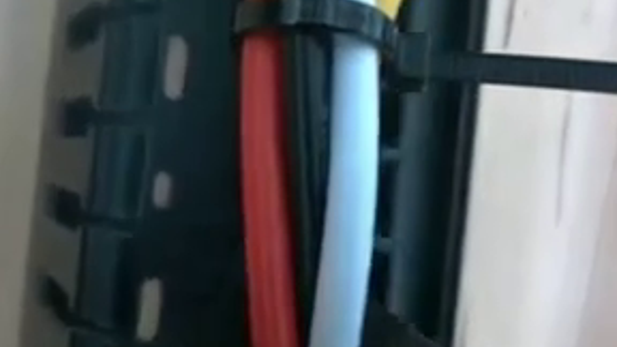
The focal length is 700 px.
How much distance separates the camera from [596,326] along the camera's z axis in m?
0.217

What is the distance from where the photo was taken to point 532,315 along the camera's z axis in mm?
202

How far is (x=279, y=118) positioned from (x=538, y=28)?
13.9 centimetres

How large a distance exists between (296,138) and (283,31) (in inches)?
0.46

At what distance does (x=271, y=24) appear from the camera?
7.4 cm

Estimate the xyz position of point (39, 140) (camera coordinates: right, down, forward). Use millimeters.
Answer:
(-50, -6, 123)

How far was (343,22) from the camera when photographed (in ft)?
0.248

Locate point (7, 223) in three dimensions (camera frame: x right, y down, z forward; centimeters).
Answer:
(-5.5, 0.9, 12.2)

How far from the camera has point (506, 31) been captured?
7.42 inches

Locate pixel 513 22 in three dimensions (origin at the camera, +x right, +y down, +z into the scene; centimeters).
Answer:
(5.2, -3.9, 19.0)

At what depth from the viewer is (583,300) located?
21.3 cm

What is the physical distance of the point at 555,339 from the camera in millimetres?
208

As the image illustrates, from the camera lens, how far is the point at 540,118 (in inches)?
7.78

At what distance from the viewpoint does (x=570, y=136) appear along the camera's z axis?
205 millimetres
